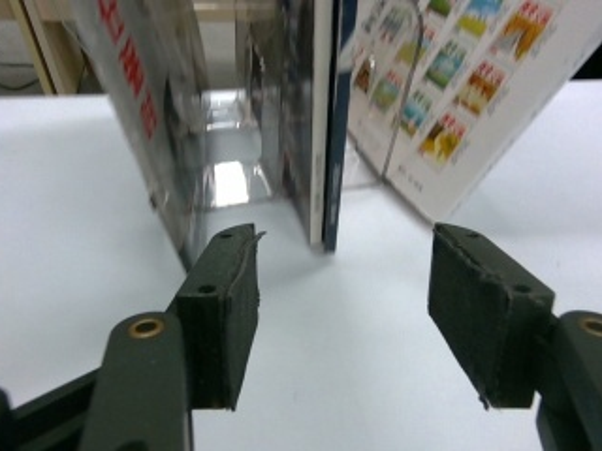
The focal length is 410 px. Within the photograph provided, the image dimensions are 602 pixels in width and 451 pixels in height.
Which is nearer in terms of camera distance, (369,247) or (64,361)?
(64,361)

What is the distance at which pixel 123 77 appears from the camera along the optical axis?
5.61 inches

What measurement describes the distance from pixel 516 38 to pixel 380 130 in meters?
0.108

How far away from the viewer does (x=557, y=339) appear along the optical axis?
0.215ft

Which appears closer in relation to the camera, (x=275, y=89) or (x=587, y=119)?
(x=275, y=89)

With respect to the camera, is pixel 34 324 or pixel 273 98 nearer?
pixel 34 324

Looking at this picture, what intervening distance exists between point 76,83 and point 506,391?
1.872 meters

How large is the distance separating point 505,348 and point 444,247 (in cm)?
2.8

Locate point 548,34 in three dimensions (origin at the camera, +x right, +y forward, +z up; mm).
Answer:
(133, 214, 103)

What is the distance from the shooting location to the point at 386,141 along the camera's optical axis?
0.304 meters

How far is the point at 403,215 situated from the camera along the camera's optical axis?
292 millimetres

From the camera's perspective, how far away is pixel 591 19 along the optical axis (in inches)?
7.81

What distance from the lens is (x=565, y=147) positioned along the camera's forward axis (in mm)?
389

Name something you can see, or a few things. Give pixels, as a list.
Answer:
- clear rack (228, 177)

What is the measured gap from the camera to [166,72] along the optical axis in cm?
20.5

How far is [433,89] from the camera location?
0.889ft

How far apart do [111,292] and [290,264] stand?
101 millimetres

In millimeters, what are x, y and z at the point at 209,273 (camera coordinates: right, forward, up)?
(-18, 80, -9)
